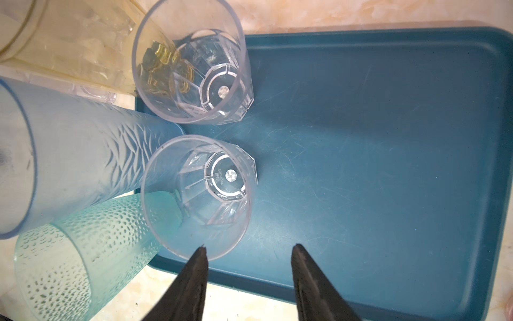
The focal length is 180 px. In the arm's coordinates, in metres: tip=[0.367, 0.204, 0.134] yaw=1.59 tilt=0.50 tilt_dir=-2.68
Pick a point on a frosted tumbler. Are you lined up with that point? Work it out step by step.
Frosted tumbler: pixel (77, 146)
Spot straight below the gripper: (269, 197)
Offset right in the image ≈ -0.096 m
Offset up in the image ≈ 0.053 m
Image right, in the arm's axes = (cos(yaw), sin(yaw)) = (cos(1.59), sin(1.59)) = (-0.019, 1.000)
Image up, in the arm's axes = (-sin(yaw), cos(yaw)) = (-1.000, -0.019)
Move = offset right × image right + offset up × image up = -0.096 × (-0.019, 1.000) + 0.053 × (-1.000, -0.019) = (-0.051, -0.097) m
Goal = tip + move = (0.367, 0.204) + (-0.051, -0.097) = (0.316, 0.107) m
Length of the move = √((-0.051)² + (-0.097)²) = 0.110 m
Lined up (within 0.02 m)? 0.110 ≥ 0.02, so no
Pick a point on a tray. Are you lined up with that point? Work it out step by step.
Tray: pixel (374, 129)
Spot straight below the gripper: (269, 197)
Offset right in the image ≈ 0.105 m
Offset up in the image ≈ 0.069 m
Image right, in the arm's axes = (cos(yaw), sin(yaw)) = (cos(1.59), sin(1.59)) = (-0.019, 1.000)
Image up, in the arm's axes = (-sin(yaw), cos(yaw)) = (-1.000, -0.019)
Move = offset right × image right + offset up × image up = 0.105 × (-0.019, 1.000) + 0.069 × (-1.000, -0.019) = (-0.071, 0.104) m
Goal = tip + move = (0.367, 0.204) + (-0.071, 0.104) = (0.296, 0.308) m
Length of the move = √((-0.071)² + 0.104²) = 0.126 m
Lined up (within 0.02 m)? 0.126 ≥ 0.02, so no
